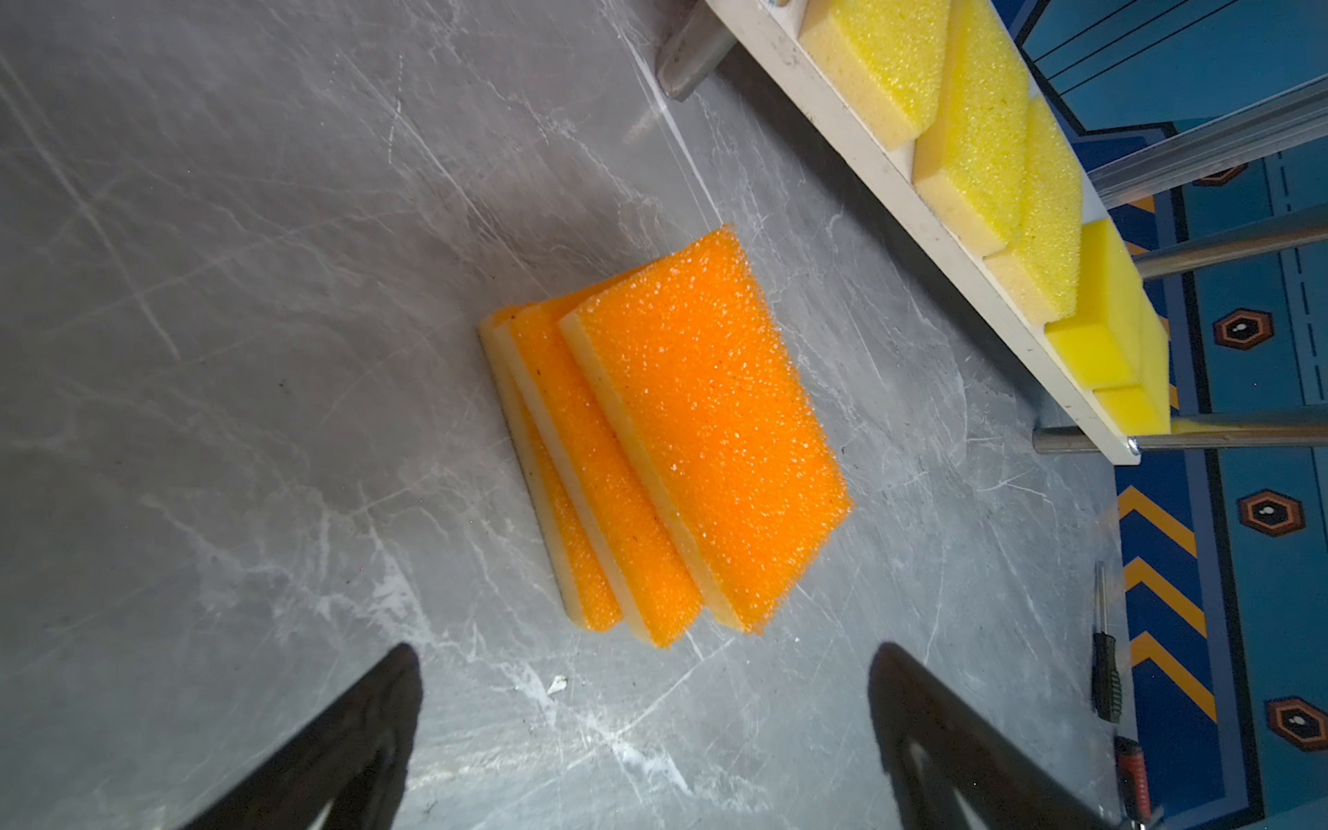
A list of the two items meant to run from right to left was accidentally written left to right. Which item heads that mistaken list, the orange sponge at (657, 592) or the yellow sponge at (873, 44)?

The orange sponge.

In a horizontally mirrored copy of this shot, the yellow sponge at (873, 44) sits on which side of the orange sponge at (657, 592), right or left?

Left.

